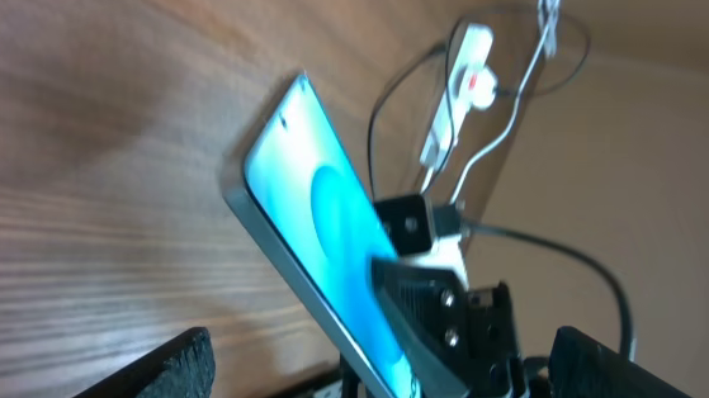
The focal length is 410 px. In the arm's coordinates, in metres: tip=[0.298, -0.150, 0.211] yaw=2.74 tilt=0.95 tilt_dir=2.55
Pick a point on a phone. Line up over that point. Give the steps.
Phone: at (296, 195)
Going straight down, the gripper lands at: (19, 113)
Error right in the picture ≈ 0.020 m
Error up in the picture ≈ 0.013 m, after correcting for the viewing angle (in raw pixels, the point is below the landing spot)
Picture right, in the arm's axes = (cos(yaw), sin(yaw)) = (cos(2.74), sin(2.74)) = (-0.920, 0.391)
Picture up, in the arm's axes = (-sin(yaw), cos(yaw)) = (-0.391, -0.920)
Move = error right × picture right + error up × picture up = 0.020 × (-0.920, 0.391) + 0.013 × (-0.391, -0.920) = (-0.023, -0.004) m
Goal = tip + move = (0.298, -0.150) + (-0.023, -0.004) = (0.275, -0.154) m
Length of the move = √((-0.023)² + (-0.004)²) = 0.023 m
Lined up already (within 0.02 m)? 0.023 ≥ 0.02, so no
